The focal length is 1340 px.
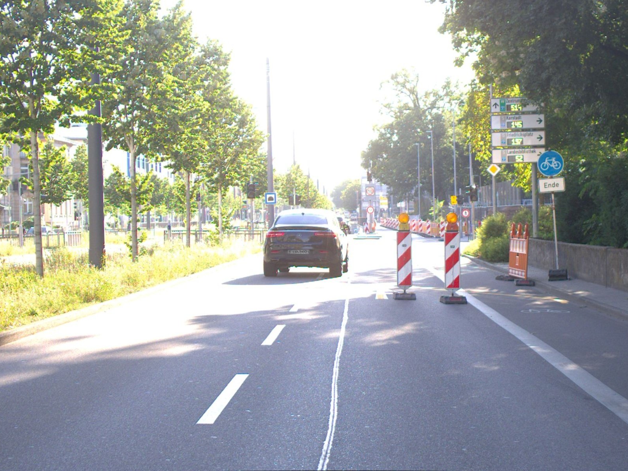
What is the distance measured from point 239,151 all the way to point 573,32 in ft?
95.8

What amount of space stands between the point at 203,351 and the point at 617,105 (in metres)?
17.0

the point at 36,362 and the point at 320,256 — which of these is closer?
the point at 36,362

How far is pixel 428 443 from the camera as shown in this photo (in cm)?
923

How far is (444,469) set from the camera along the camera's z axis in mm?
8297

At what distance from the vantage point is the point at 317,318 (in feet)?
67.2

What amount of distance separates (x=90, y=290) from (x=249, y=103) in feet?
71.6

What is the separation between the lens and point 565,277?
30.5m

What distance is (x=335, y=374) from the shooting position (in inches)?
528

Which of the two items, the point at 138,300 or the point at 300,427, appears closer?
the point at 300,427

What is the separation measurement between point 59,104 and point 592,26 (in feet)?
39.9

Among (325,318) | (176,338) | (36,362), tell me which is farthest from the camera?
(325,318)

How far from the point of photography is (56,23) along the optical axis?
887 inches

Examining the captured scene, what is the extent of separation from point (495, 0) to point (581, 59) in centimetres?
236

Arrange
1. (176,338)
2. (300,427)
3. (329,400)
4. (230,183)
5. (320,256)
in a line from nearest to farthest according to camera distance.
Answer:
(300,427), (329,400), (176,338), (320,256), (230,183)

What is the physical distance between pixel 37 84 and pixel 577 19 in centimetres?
1003

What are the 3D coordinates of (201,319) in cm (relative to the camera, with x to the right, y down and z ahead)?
(-169, 126, 2026)

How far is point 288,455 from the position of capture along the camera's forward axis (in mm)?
8687

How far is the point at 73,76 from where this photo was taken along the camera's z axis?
2305 centimetres

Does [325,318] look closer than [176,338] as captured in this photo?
No

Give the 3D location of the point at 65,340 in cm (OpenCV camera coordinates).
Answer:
(-310, 131, 1686)

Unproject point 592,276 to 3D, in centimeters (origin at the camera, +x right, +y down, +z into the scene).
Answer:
(621, 92, 2994)

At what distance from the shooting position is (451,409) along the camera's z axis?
35.4 ft
